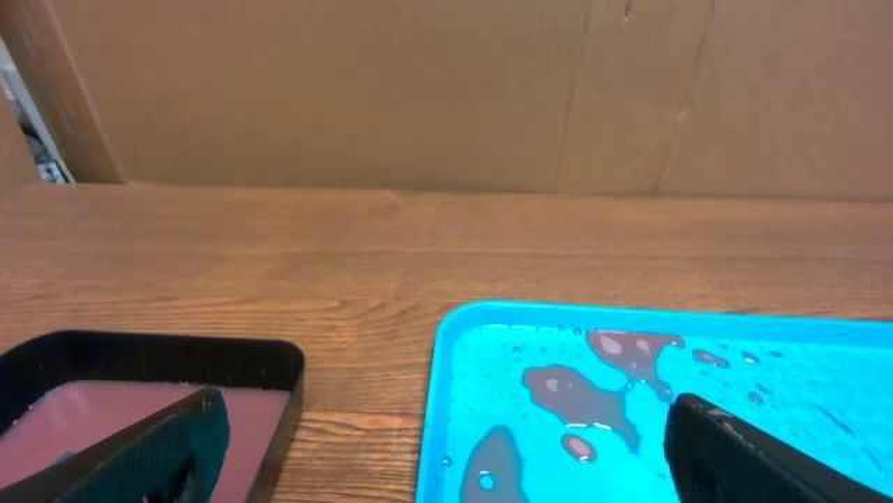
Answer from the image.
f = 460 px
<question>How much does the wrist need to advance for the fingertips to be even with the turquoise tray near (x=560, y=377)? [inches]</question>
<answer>7.2 inches forward.</answer>
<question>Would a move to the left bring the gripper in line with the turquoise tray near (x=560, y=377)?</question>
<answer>No</answer>
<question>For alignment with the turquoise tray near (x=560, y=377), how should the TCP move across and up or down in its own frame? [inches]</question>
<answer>3.2 inches right and 6.0 inches down.</answer>
